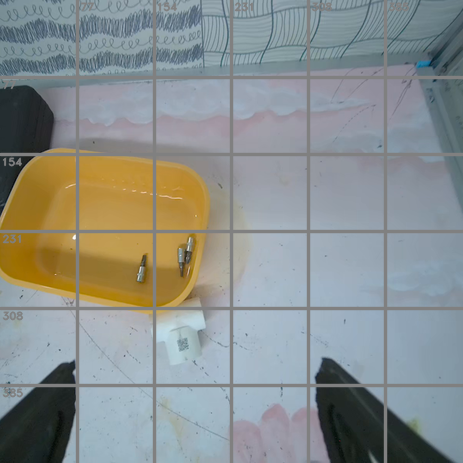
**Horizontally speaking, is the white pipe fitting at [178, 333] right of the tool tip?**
nope

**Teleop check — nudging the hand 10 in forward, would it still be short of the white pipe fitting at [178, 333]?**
nope

